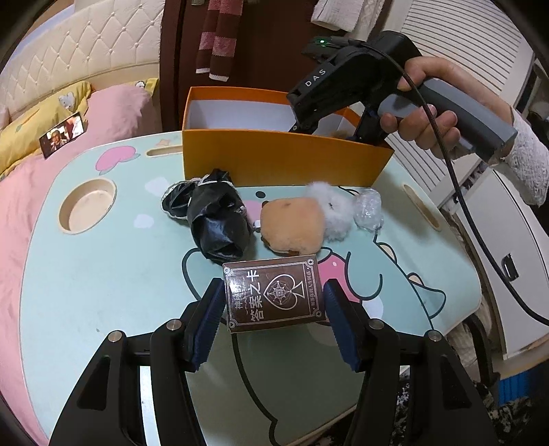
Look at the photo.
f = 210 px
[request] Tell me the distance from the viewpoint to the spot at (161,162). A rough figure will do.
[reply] 214 mm
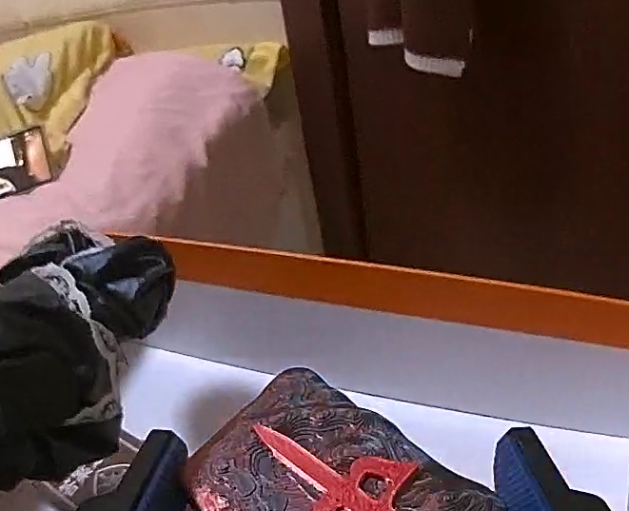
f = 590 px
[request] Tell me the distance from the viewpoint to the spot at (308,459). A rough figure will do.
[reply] 100 mm
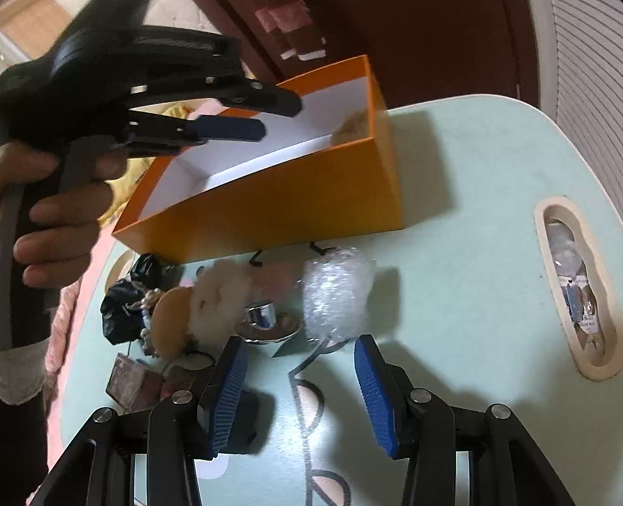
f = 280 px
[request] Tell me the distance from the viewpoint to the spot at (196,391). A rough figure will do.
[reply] 79 mm
